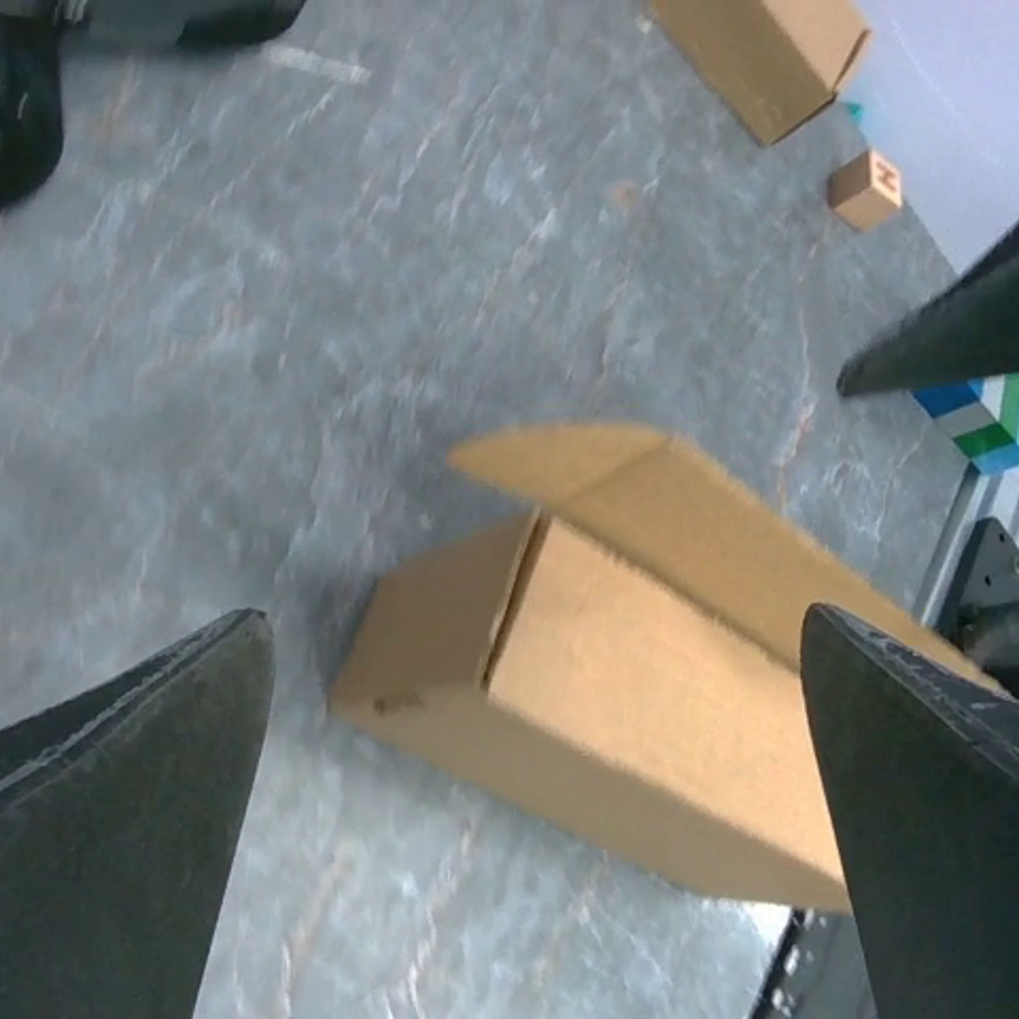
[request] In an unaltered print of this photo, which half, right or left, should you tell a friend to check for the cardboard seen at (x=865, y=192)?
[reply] right
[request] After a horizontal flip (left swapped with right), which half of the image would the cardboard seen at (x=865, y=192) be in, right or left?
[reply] left
